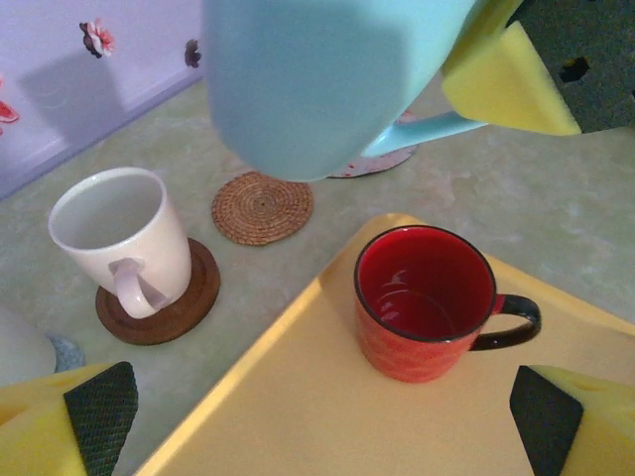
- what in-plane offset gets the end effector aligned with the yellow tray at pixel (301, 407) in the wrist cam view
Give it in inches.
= 0.6 left, 6.9 down
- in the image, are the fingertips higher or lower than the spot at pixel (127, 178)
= lower
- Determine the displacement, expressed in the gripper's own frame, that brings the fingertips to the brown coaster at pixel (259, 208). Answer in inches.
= 2.7 left, 4.0 down, 11.9 forward
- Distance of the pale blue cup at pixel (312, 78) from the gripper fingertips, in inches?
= 2.9
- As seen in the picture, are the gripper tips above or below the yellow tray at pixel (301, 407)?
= above
